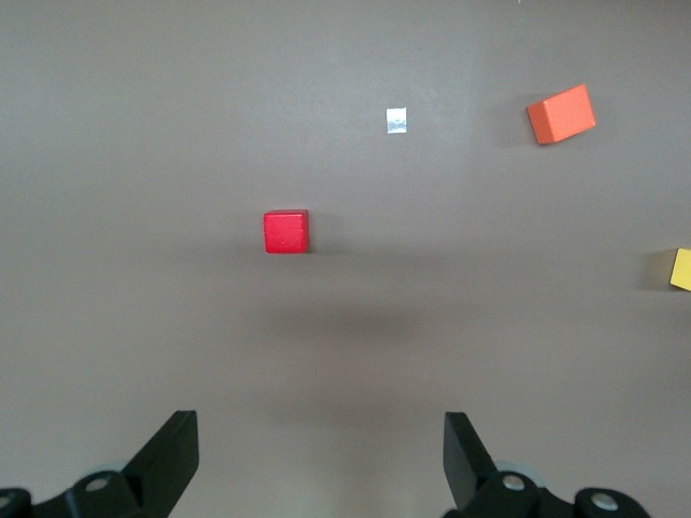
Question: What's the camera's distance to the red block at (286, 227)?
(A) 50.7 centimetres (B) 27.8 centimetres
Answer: A

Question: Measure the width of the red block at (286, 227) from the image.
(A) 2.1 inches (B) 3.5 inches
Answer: A

